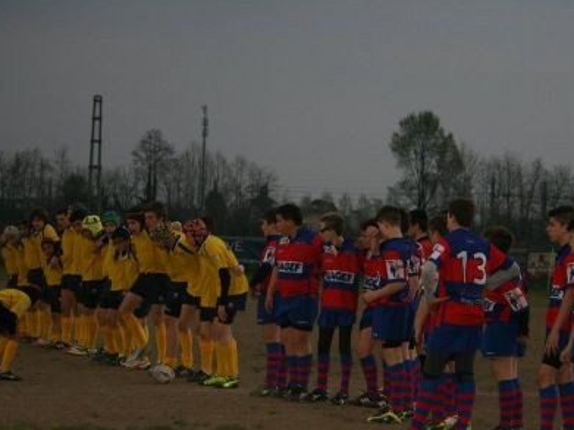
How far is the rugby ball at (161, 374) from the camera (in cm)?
1396.9
